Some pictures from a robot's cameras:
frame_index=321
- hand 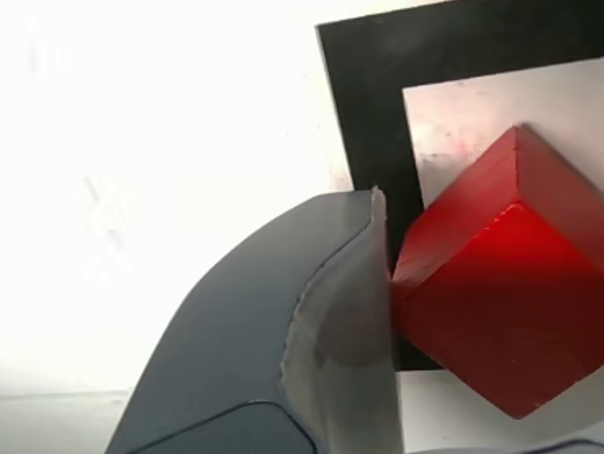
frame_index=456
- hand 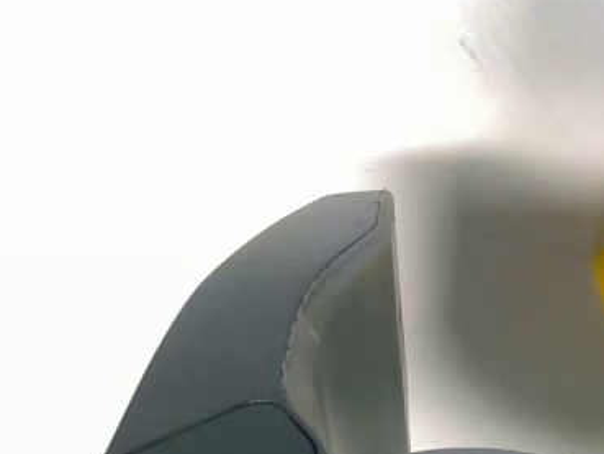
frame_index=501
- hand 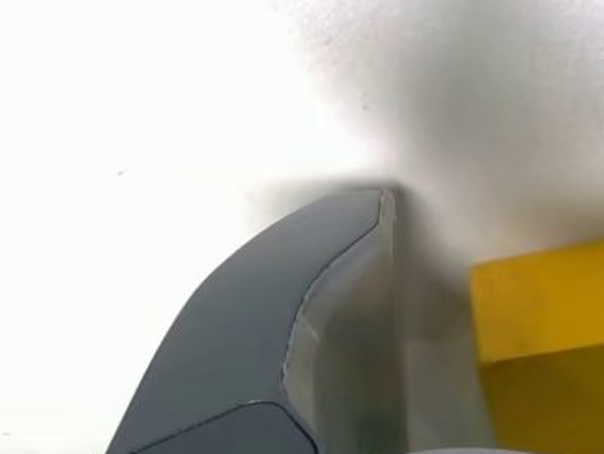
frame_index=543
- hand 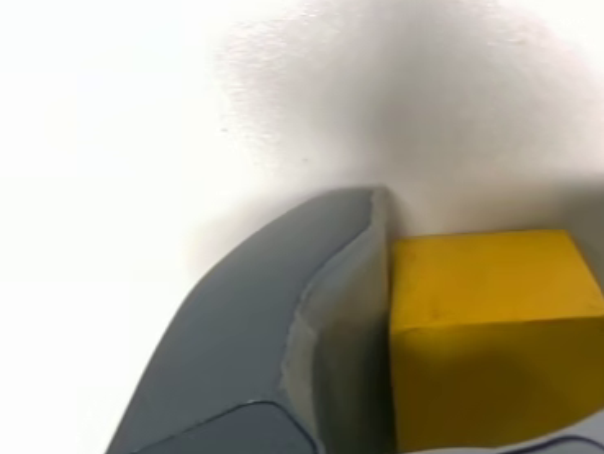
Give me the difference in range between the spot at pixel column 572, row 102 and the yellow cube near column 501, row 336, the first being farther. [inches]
Looks like 1.0 inches.
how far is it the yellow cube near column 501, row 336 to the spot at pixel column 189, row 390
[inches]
My estimate is 2.2 inches.
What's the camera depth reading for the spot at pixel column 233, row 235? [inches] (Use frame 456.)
Roughly 8.5 inches.
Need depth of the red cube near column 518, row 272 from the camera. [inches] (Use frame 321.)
Maybe 4.6 inches.
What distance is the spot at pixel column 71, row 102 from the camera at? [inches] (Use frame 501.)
6.0 inches or so.
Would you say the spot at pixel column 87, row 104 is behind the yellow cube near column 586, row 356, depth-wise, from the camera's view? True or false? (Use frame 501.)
True.
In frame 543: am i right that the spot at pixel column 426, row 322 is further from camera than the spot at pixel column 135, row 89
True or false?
False.
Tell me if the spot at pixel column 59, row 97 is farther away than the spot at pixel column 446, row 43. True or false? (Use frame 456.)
True.
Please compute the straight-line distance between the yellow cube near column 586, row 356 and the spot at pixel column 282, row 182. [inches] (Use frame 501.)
My estimate is 3.0 inches.
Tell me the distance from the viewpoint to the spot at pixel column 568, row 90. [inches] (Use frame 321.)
Somewhere near 5.8 inches.
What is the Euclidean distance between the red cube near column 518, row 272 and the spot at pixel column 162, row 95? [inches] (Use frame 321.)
Close to 4.2 inches.
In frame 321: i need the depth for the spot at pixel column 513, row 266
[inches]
I'd estimate 4.6 inches.
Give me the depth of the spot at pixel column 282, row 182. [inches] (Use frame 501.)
The depth is 5.9 inches.
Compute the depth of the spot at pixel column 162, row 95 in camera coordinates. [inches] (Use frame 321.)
Maybe 7.0 inches.
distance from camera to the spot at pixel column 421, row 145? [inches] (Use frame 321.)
About 6.4 inches.
